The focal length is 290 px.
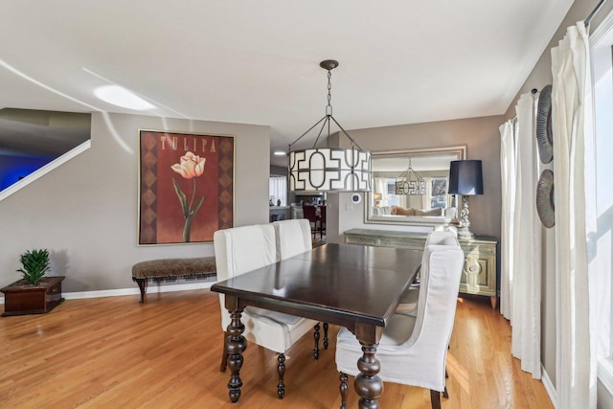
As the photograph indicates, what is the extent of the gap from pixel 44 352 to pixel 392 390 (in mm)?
2833

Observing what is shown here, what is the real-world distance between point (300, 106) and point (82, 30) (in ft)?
6.90

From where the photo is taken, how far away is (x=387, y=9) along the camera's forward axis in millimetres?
1685

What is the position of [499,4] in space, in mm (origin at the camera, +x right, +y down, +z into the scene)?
(1081, -1121, 1646)

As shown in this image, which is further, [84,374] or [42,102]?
[42,102]

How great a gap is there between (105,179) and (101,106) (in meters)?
0.92

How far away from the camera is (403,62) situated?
2355 mm

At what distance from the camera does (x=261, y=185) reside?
443cm

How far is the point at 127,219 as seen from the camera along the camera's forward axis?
3934 millimetres

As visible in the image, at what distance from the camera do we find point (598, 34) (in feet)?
4.40

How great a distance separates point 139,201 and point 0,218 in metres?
1.53

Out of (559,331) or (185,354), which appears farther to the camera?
(185,354)

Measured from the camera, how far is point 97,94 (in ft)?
10.3

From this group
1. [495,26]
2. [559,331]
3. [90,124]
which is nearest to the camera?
[559,331]

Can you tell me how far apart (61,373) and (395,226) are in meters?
3.90

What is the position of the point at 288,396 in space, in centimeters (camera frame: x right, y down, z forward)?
(-12, 126, 193)

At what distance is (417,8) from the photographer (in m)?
1.68

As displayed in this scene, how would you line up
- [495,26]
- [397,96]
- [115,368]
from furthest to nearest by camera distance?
[397,96]
[115,368]
[495,26]

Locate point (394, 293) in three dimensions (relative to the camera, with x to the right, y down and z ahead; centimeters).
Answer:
(49, 50, 164)

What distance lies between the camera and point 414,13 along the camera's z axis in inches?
68.1

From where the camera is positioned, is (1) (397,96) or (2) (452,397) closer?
(2) (452,397)

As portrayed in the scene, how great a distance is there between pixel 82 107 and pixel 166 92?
1407 millimetres

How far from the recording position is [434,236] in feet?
7.73
